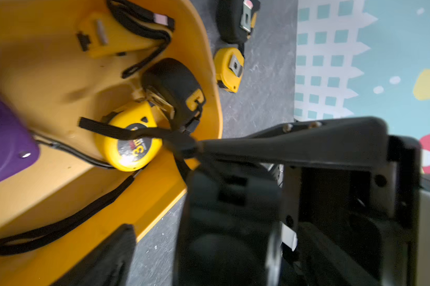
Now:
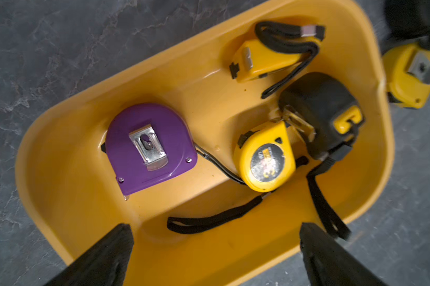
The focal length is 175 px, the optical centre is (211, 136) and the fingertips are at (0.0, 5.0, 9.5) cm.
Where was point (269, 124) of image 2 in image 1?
[133, 104]
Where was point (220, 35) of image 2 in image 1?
out of view
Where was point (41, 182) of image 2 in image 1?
out of view
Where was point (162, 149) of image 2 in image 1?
out of view
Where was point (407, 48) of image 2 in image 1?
[228, 50]
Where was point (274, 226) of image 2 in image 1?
[147, 198]
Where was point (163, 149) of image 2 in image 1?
out of view
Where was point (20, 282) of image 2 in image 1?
out of view
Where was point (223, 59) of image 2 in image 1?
[66, 25]
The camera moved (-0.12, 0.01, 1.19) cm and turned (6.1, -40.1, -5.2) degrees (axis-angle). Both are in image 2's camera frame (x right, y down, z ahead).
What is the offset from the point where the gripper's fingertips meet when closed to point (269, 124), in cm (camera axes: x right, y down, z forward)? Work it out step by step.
In image 1: (133, 104)
Lens distortion: small
Corrected for the turn = (133, 104) rotated by (-6.1, 40.1, 5.2) degrees = (264, 124)
Shift in x = 264 - 269 = -5 px, too small to triangulate
Estimated depth ~ 17.0 cm
Right of the camera = (x - centre x) * depth / focal length = (269 - 211) * 17.0 / 175 = 5.6 cm
Down from the camera = (y - centre y) * depth / focal length = (124 - 136) * 17.0 / 175 = -1.2 cm
From the fingertips = (right, down, depth) - fingertips = (5.6, -1.2, 17.0) - (0.0, 5.0, 9.5) = (5.6, -6.2, 7.5) cm
Would closing now pinch that exact spot? no
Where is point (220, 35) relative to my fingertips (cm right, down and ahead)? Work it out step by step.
In image 1: out of view, so can't triangulate
Estimated depth ~ 10.6 cm
Right of the camera ~ 0.5 cm
Down from the camera ~ -5.8 cm
From the fingertips = (right, down, depth) - fingertips = (0.5, -5.8, 10.6) - (0.0, 5.0, 9.5) = (0.5, -10.8, 1.1) cm
Would closing now pinch that exact spot? no
